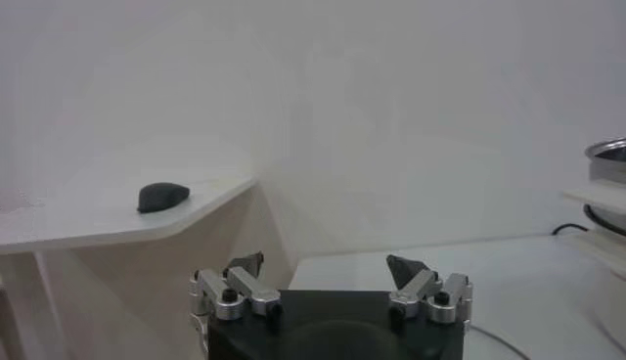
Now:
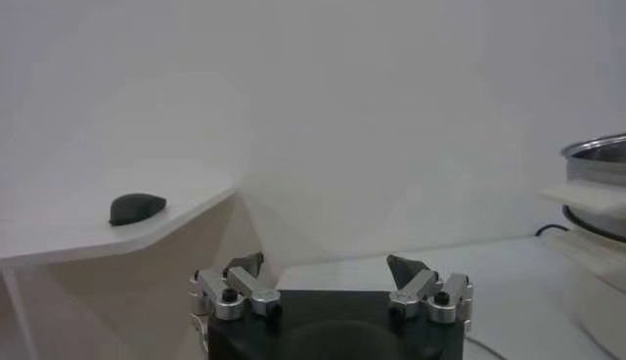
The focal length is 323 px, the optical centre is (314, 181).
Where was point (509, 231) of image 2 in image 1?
[526, 229]
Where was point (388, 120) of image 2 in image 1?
[408, 116]
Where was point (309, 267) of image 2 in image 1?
[325, 258]
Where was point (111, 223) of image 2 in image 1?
[139, 210]
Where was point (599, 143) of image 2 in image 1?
[623, 143]
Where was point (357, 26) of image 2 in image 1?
[379, 21]
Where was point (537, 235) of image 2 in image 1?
[554, 234]
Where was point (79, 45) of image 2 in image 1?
[108, 38]
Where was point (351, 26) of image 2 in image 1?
[373, 21]
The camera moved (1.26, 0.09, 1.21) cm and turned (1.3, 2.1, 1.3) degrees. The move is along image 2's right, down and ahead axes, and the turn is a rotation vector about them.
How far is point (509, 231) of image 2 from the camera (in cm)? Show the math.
Same point in image 1: (526, 229)
Lens distortion: small
With the camera's turn undone = (526, 229) rotated by (-1.3, -2.1, -1.3) degrees = (511, 231)
Shift in x = 511 - 509 = 2 px, too small to triangulate
Estimated depth: about 68.4 cm
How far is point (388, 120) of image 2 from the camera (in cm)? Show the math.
Same point in image 1: (408, 116)
Lens distortion: small
With the camera's turn undone = (408, 116) rotated by (-1.3, -2.1, -1.3) degrees = (394, 122)
Shift in x = 394 - 388 = 6 px, too small to triangulate
Estimated depth: about 65.6 cm
